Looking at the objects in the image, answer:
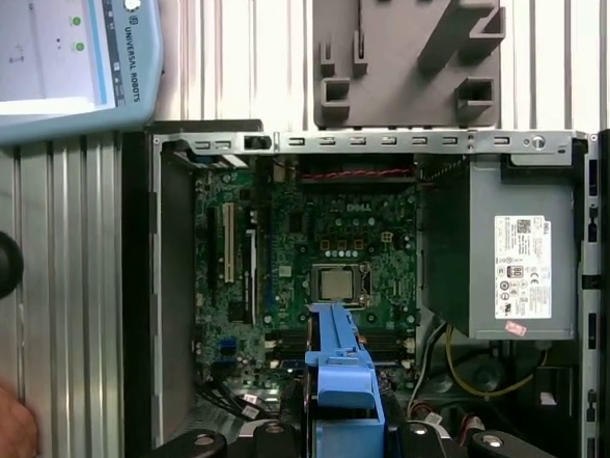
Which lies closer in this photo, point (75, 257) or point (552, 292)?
point (552, 292)

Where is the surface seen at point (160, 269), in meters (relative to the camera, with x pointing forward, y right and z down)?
(0.304, -0.107, 0.030)

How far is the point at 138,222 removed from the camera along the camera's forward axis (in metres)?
0.30

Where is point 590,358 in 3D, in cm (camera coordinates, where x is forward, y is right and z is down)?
(28.9, 20.8, 9.4)

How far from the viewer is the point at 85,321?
479 millimetres

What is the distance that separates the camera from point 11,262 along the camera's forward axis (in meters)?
0.48

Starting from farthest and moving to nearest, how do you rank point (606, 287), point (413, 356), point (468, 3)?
1. point (413, 356)
2. point (468, 3)
3. point (606, 287)

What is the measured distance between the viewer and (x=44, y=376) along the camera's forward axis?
0.48 metres

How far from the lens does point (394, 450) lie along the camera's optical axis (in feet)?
0.36

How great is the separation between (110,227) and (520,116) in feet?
1.59

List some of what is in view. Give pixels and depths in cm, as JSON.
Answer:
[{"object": "grey power-supply box", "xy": [500, 261], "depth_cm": 30.3}, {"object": "motherboard", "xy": [334, 245], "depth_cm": 44.7}, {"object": "pendant", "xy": [64, 58], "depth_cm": 45.1}, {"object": "carrier", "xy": [339, 384], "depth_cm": 12.8}]

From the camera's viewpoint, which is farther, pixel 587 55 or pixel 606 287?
pixel 587 55

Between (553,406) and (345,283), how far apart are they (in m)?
0.22

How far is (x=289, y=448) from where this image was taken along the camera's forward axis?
97 mm

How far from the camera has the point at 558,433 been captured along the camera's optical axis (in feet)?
1.05

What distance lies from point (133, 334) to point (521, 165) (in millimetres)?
308

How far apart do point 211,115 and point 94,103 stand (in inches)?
4.80

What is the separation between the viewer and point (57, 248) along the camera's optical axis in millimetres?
480
